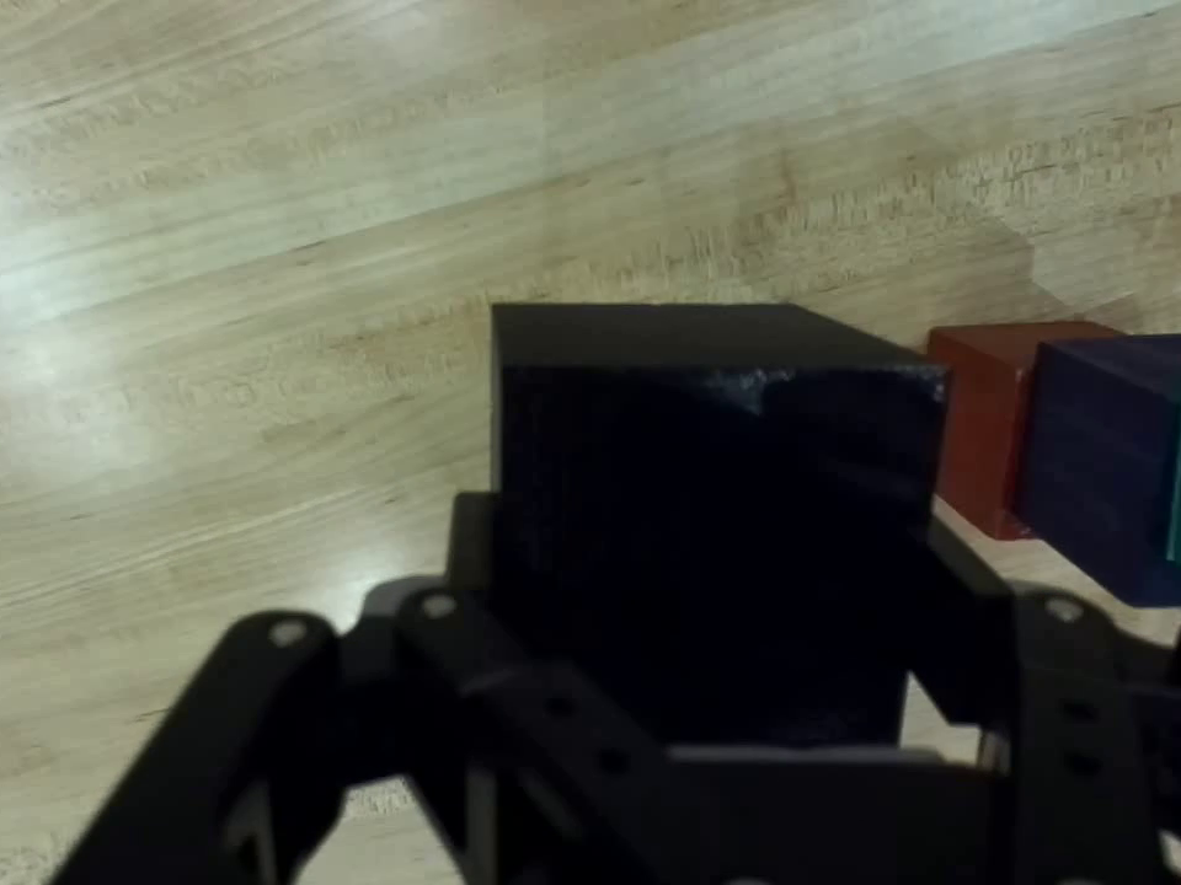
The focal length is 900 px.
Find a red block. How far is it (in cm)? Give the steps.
Location: (974, 424)
Endpoints: (949, 504), (1030, 322)
Apparent size = √((1030 - 949)² + (504 - 322)²) = 199 px
Real size ≈ 6.1 cm
Depth = focal length · real size / apparent size = 900 · 6.1 / 199 = 27.6 cm
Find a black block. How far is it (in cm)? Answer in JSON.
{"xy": [720, 455], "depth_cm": 13.5}
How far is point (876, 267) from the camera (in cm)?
27.5
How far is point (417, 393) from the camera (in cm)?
28.7
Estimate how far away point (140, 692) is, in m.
0.325
